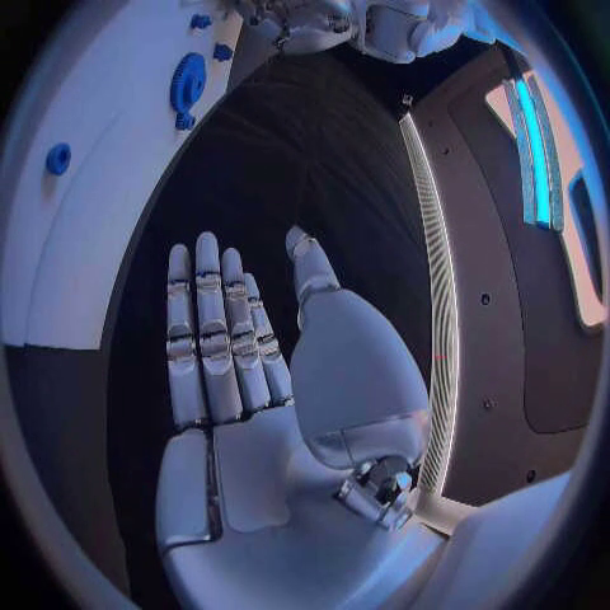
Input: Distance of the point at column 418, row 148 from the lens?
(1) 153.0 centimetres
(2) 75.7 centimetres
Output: 1
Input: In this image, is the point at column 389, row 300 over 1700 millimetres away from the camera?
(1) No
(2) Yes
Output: 1
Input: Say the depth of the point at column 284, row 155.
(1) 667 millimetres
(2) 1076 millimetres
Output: 1
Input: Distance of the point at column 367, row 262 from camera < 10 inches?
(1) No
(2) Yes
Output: 1
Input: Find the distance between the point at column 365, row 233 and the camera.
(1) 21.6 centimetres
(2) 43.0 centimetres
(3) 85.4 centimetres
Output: 3
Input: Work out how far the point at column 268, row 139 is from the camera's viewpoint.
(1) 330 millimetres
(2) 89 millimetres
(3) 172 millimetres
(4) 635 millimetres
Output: 4
